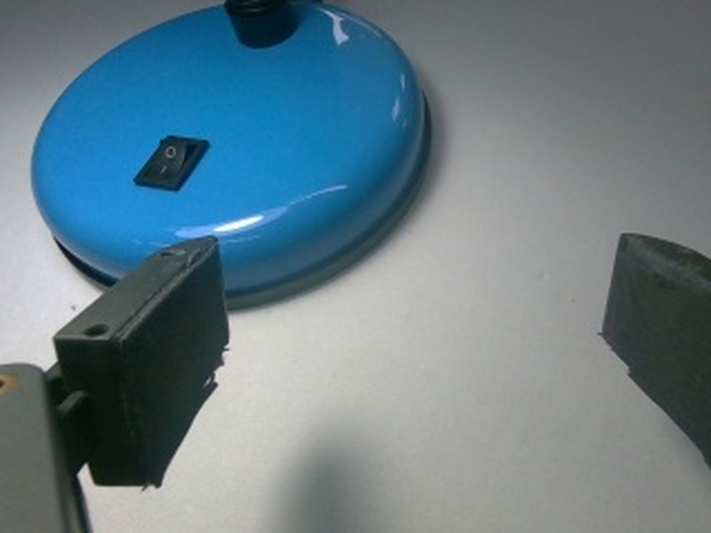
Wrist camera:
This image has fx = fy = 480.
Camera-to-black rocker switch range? Around 6.0 inches.
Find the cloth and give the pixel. I can't see the cloth here.
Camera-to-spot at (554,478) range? It's roughly 4.4 inches from the lens.
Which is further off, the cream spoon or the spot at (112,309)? I'd need a view that shows the cream spoon, and this one doesn't.
